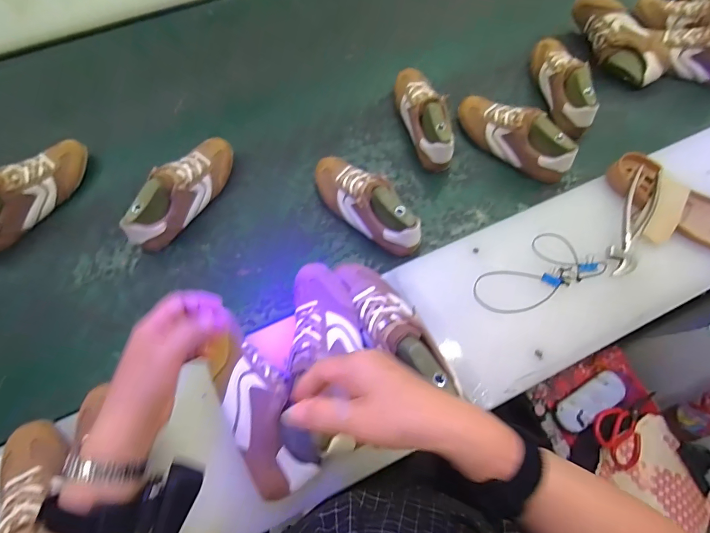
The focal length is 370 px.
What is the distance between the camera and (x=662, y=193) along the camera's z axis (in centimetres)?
64.3

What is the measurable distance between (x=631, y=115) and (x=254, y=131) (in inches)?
31.83

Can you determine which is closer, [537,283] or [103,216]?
[537,283]

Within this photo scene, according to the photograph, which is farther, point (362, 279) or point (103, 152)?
point (103, 152)

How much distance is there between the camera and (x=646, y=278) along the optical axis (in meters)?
0.608

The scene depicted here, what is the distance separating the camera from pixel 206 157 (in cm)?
70.1

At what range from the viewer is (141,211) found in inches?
24.15

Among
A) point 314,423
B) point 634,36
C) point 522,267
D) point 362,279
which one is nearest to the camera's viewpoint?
point 314,423

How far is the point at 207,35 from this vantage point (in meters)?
0.883

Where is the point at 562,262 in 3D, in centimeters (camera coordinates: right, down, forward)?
(33.4, -0.6, 60.5)

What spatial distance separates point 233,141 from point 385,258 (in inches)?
15.63

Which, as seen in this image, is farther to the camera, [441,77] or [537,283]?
[441,77]

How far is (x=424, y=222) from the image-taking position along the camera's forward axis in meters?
0.707

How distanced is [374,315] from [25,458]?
46.8cm

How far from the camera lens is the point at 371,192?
629 mm

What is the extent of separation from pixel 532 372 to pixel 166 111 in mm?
849

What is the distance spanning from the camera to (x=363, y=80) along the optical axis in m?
0.853

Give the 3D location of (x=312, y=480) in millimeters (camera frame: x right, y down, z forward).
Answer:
(-52, 261, 457)

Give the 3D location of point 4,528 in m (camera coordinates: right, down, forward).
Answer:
(-0.385, 0.287, 0.412)

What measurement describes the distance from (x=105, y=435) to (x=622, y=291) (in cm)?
69.4

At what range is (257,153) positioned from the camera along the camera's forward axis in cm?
75.8

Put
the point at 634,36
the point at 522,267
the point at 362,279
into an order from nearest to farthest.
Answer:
1. the point at 362,279
2. the point at 522,267
3. the point at 634,36

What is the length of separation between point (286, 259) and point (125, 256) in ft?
0.940
